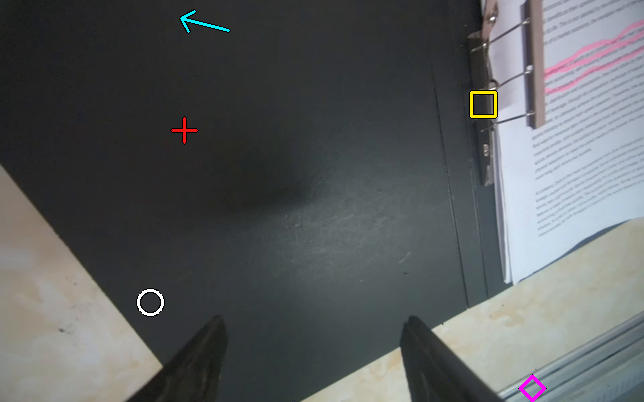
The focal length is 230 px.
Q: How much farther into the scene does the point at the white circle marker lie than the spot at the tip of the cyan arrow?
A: 3.1 centimetres
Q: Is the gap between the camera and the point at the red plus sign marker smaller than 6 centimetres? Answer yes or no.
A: No
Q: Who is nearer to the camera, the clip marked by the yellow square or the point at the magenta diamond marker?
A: The clip marked by the yellow square
